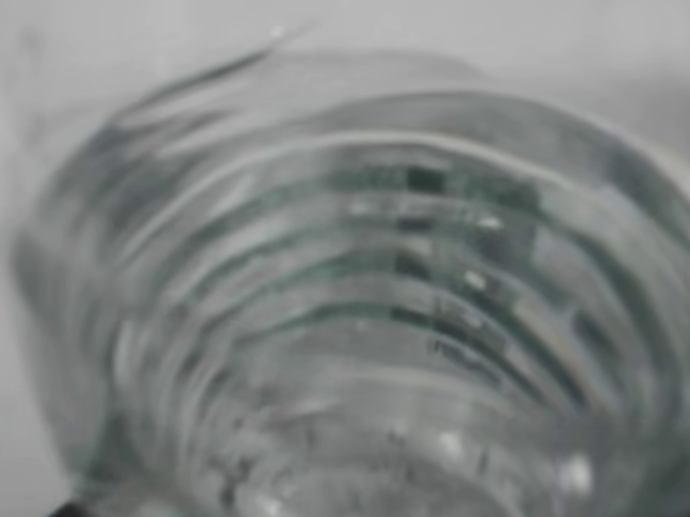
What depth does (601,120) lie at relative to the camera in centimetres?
31.7

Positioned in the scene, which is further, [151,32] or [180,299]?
[151,32]

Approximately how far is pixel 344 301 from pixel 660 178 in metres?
0.15

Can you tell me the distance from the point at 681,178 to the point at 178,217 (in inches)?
7.57

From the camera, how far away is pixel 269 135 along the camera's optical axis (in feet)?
0.95

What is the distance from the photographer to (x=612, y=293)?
0.24 metres

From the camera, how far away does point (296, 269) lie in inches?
9.39

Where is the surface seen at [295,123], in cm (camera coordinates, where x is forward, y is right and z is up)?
(29.7, -2.0, 5.3)

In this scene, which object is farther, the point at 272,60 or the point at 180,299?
the point at 272,60

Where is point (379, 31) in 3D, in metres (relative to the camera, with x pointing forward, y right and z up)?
(0.333, 0.015, 0.100)

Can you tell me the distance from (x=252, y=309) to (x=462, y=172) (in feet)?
0.34

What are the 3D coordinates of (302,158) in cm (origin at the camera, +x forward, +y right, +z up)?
(28.3, -1.6, 3.7)

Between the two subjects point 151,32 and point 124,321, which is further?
point 151,32

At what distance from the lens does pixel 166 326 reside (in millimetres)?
216

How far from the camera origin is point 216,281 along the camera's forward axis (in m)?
0.23

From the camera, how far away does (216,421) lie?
179 millimetres

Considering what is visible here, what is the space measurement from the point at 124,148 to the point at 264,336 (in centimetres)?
10.8

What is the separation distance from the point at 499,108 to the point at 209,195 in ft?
0.43

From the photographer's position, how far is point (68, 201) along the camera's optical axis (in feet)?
0.84

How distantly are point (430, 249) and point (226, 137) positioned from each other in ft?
0.31

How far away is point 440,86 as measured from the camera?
1.056 ft
